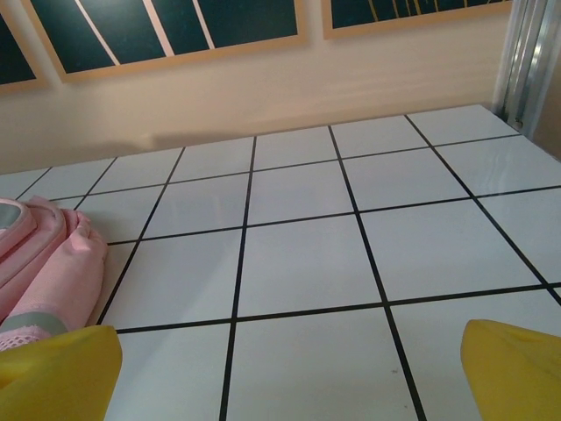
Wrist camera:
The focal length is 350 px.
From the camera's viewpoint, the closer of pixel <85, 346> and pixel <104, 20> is pixel <85, 346>.
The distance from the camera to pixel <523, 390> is 2.8 inches.
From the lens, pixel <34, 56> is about 17.4 inches away.
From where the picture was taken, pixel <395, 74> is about 17.5 inches away.
